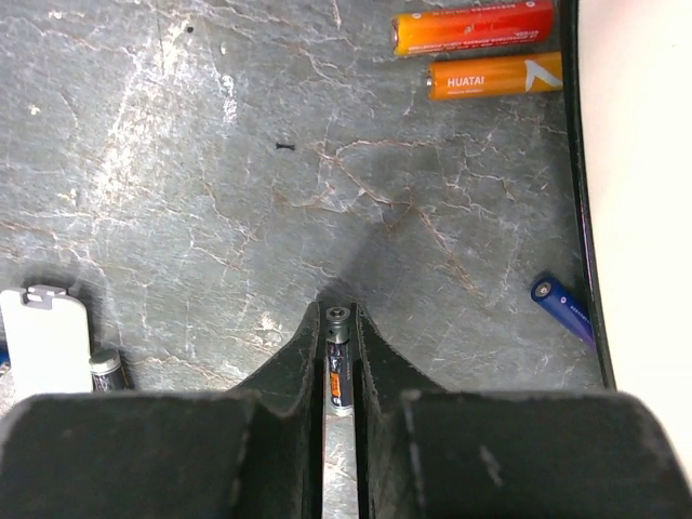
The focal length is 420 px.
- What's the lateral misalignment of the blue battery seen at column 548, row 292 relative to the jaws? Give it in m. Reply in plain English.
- I'd say 0.073 m to the right.
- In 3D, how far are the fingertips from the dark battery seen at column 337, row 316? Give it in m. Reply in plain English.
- 0.003 m from the fingertips.
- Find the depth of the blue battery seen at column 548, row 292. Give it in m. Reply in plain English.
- I'd say 0.146 m.
